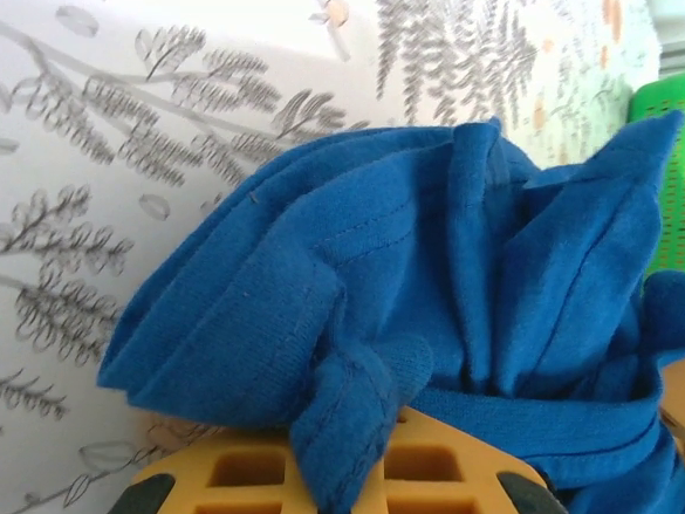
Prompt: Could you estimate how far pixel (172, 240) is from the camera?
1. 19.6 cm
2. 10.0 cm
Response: 2

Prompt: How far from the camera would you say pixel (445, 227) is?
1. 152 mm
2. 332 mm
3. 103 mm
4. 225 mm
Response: 3

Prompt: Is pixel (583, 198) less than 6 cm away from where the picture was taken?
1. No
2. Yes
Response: 1

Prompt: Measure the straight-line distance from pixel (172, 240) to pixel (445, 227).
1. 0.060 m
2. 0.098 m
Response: 1

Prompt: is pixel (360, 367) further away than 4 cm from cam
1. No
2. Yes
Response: 2

